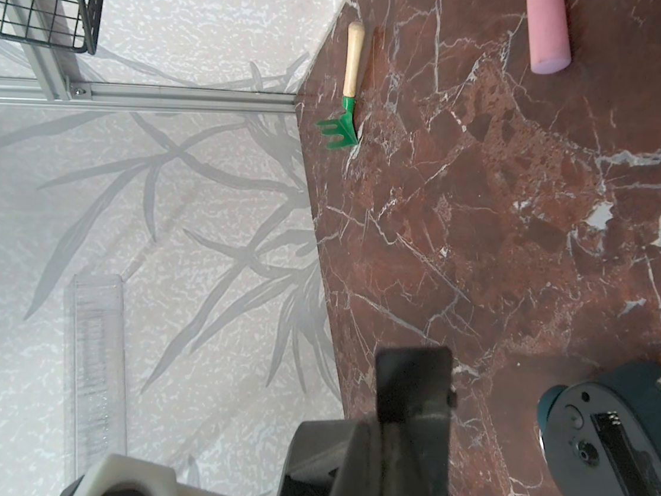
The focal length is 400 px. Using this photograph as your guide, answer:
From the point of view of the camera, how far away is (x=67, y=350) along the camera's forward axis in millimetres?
680

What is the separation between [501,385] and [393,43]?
1.183ft

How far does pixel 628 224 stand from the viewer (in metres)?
0.231

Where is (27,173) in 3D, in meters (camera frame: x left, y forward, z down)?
(0.478, 0.695, -0.115)

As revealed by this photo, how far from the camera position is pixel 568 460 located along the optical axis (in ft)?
0.780

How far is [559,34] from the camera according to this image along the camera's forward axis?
23.9 cm

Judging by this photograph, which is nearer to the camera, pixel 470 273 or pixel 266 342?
pixel 470 273

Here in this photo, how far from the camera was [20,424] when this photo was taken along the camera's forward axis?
65.2 centimetres

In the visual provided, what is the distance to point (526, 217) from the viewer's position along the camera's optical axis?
0.303 meters

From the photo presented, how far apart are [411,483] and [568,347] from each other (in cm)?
26.9

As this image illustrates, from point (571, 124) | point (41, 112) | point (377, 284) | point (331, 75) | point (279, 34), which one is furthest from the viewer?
point (41, 112)

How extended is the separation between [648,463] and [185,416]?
0.671 metres

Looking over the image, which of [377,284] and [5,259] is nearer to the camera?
[377,284]

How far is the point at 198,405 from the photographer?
0.723m

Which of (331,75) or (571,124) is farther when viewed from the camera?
(331,75)

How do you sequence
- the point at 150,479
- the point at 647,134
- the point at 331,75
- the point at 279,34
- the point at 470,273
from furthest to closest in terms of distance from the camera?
the point at 279,34, the point at 331,75, the point at 470,273, the point at 647,134, the point at 150,479

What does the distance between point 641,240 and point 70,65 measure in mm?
791

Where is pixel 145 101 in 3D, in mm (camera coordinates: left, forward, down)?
(328, 746, -250)

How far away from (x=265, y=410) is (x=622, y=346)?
0.624 m

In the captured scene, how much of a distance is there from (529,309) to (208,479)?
0.611 metres

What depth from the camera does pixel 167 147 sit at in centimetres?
76.8

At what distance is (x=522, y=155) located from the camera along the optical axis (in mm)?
299

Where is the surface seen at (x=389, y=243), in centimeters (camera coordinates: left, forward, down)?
(-7.8, 51.2, -0.7)
